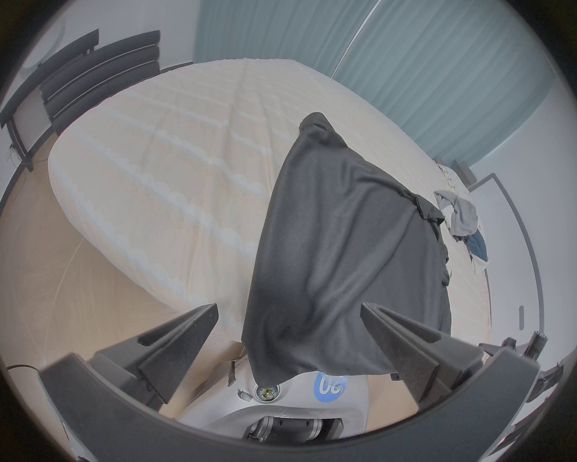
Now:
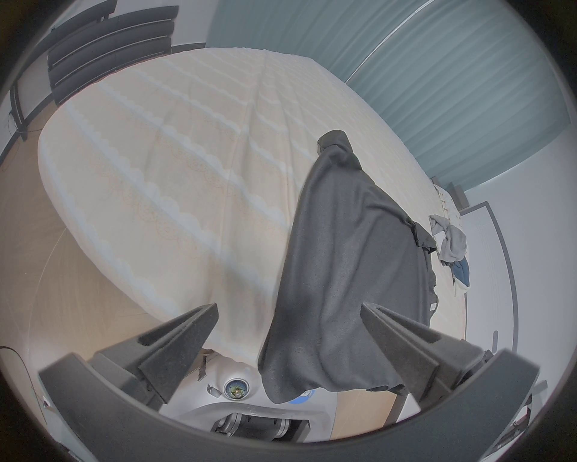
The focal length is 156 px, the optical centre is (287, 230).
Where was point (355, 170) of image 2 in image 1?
[340, 147]
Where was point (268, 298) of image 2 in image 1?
[252, 262]
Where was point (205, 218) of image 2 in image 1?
[191, 195]
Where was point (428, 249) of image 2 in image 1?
[436, 221]
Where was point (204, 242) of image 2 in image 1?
[190, 214]
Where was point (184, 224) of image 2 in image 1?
[173, 201]
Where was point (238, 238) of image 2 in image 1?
[221, 209]
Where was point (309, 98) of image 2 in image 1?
[289, 93]
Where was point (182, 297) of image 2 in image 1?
[170, 262]
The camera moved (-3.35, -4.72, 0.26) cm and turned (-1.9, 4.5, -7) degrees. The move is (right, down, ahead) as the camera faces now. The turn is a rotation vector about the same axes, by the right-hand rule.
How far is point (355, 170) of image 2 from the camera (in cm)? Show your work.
Match in image 1: (340, 147)
Lens distortion: too large to triangulate
Estimated depth ≈ 30.4 cm
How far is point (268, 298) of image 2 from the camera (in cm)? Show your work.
Match in image 1: (252, 262)
Lens distortion: small
Corrected for the turn = (252, 262) rotated by (1.9, -4.5, 7) degrees = (236, 252)
Parallax in y = 252 - 298 = -46 px
Pixels from centre = 252 - 230 = 22 px
Depth = (focal length · move down - pixels from centre · move ahead) / parallax = (156 · (-4.72) - 22 · 0.26) / (-46) = (-736.32 - 5.72) / (-46) = -742.04 / (-46) = 16.1 cm
